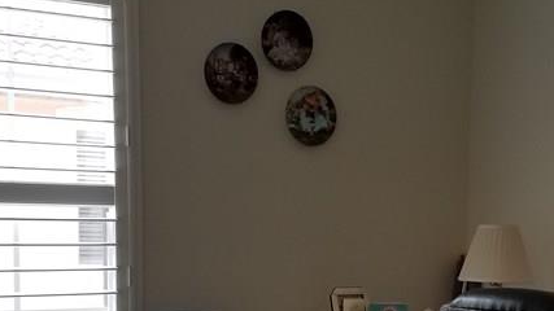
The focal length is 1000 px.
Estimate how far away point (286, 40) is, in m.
3.704
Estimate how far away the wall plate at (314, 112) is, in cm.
367.3
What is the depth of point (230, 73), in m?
3.489
